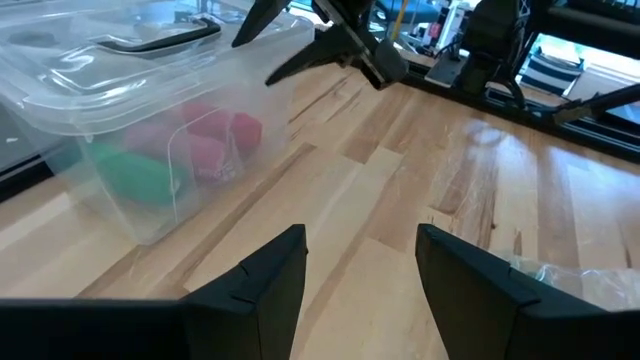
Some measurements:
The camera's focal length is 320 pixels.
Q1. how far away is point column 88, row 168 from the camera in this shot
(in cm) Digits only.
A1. 24.0

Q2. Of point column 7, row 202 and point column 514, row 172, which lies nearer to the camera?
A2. point column 7, row 202

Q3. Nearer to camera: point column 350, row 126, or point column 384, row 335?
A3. point column 384, row 335

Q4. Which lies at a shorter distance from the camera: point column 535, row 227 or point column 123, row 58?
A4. point column 123, row 58

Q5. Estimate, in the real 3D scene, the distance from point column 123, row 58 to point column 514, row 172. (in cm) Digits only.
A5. 48.7

